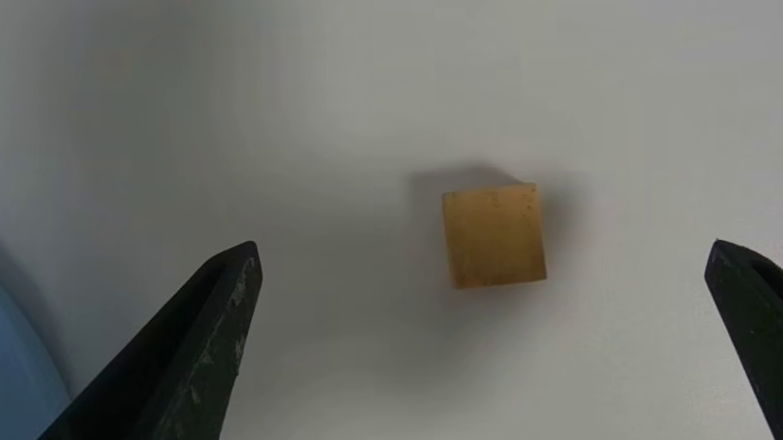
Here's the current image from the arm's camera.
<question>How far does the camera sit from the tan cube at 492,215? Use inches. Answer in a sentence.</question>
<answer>The range from the camera to the tan cube at 492,215 is 6.3 inches.</answer>
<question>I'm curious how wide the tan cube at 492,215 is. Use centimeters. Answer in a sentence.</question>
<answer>The tan cube at 492,215 has a width of 2.5 centimeters.</answer>
